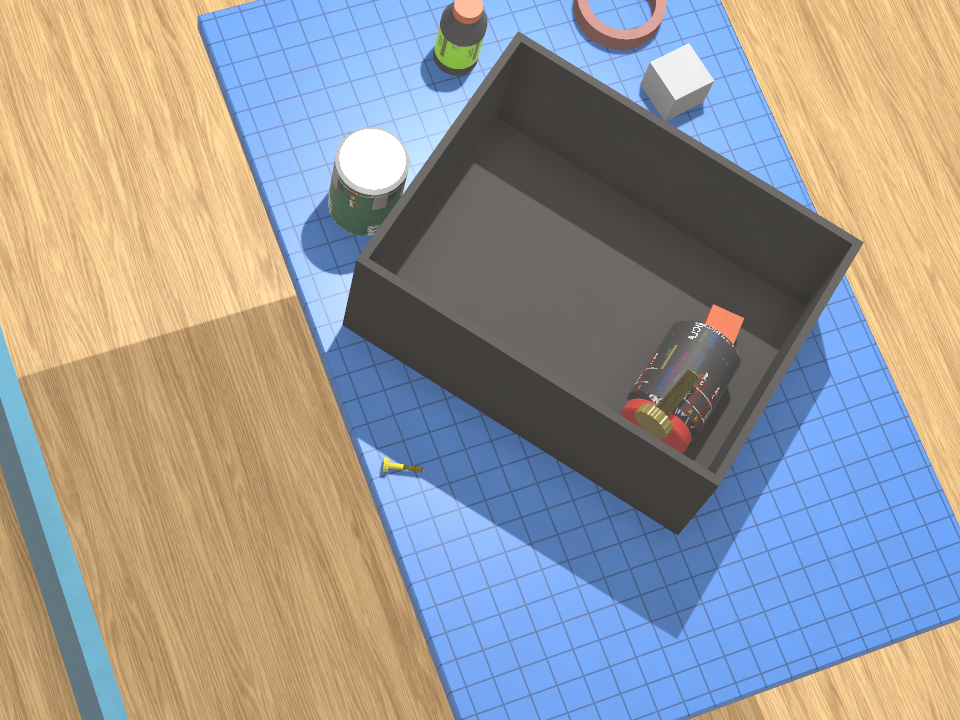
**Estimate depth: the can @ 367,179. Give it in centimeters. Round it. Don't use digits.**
two hundred ten centimetres

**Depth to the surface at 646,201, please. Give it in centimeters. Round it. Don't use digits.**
two hundred twenty-four centimetres

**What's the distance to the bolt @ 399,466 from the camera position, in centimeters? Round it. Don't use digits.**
two hundred eleven centimetres

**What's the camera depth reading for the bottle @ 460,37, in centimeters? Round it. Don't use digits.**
two hundred twenty-one centimetres

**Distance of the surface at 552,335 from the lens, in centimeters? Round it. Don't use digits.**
two hundred nineteen centimetres

